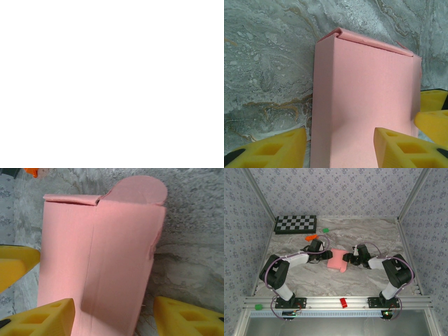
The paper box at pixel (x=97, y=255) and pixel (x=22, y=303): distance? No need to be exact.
0.51 meters
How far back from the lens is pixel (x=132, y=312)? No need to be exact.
0.08 meters
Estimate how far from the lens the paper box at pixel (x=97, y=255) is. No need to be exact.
0.08 meters
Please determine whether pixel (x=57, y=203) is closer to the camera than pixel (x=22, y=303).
yes
